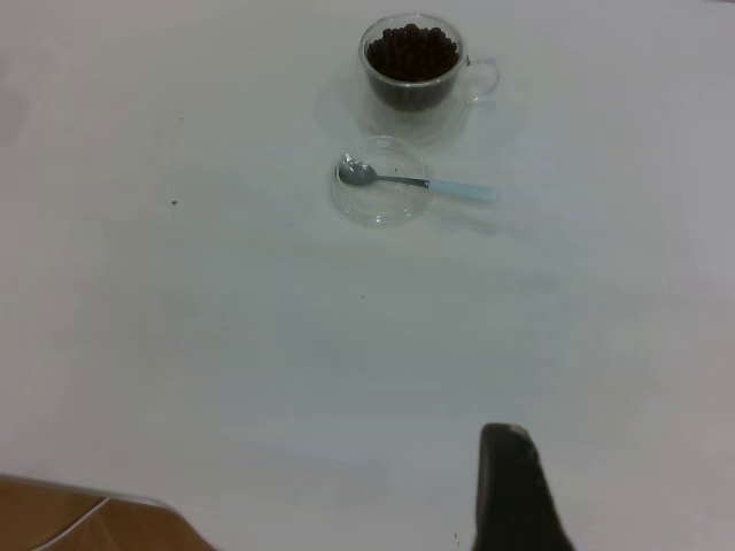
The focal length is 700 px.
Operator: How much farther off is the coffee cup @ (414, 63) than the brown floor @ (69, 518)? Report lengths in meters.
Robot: 0.119 m.
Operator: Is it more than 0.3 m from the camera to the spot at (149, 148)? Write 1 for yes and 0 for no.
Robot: 1
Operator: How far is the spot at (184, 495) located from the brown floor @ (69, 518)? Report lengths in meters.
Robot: 0.076 m.
